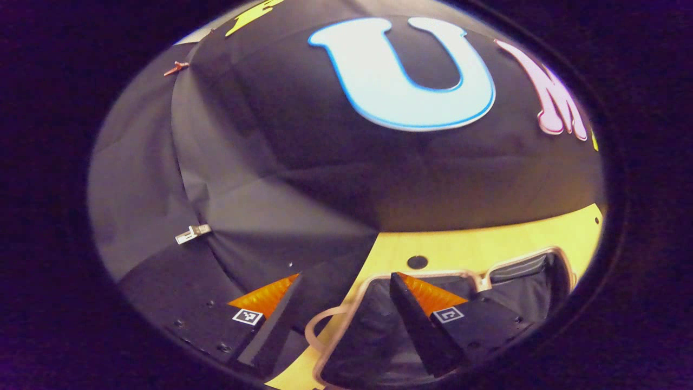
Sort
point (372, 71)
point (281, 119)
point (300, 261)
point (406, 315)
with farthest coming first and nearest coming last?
point (300, 261)
point (281, 119)
point (372, 71)
point (406, 315)

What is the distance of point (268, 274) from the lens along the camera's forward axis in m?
0.434

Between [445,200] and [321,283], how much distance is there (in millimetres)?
469

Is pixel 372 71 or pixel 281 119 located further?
pixel 281 119

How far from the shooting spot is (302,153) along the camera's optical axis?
1.201 feet

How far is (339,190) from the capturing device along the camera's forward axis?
0.419m

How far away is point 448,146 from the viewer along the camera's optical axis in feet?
0.857

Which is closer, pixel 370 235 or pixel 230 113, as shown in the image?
pixel 230 113

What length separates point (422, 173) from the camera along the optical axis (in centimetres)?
31.9

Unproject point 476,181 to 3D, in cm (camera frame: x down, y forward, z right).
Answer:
(-4.0, 28.4, 27.1)

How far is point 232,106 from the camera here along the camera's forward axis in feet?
1.012

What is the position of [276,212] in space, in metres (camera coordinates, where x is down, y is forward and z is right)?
(0.044, 0.435, -0.186)

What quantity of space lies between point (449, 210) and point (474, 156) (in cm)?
17.0

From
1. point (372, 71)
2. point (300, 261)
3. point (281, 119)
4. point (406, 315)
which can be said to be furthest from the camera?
point (300, 261)

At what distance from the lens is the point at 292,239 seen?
1.516 ft

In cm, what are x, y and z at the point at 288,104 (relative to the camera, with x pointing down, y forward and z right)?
(-21.5, 28.9, -11.7)

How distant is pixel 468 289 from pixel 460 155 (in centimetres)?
28.3

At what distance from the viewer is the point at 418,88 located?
0.206 m

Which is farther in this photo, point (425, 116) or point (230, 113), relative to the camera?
point (230, 113)

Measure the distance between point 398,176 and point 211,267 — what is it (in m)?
0.538

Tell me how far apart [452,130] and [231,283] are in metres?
0.658

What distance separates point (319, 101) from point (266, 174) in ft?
0.832

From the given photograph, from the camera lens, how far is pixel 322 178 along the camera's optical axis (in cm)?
40.3
